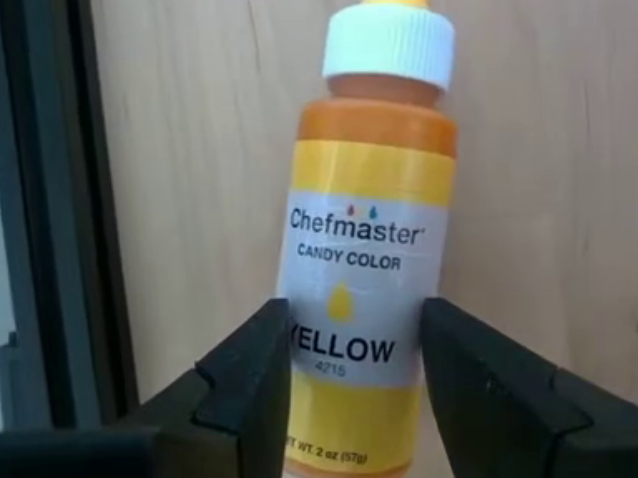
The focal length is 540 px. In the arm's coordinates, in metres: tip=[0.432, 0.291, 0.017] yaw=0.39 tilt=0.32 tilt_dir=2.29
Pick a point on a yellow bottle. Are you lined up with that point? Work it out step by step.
Yellow bottle: at (368, 261)
Where the gripper would land: (355, 317)
Error right in the picture ≈ 0.003 m
Error up in the picture ≈ 0.014 m
Picture right, in the arm's axes = (cos(yaw), sin(yaw)) = (cos(0.39), sin(0.39)) = (0.925, 0.380)
Picture up, in the arm's axes = (-sin(yaw), cos(yaw)) = (-0.380, 0.925)
Move = error right * picture right + error up * picture up = 0.003 * (0.925, 0.380) + 0.014 * (-0.380, 0.925) = (-0.003, 0.014) m
New position = tip + move = (0.432, 0.291) + (-0.003, 0.014) = (0.429, 0.305) m
Distance to move = sqrt((-0.003)^2 + 0.014^2) = 0.014 m
Lined up (within 0.02 m)? 0.014 < 0.02, so yes
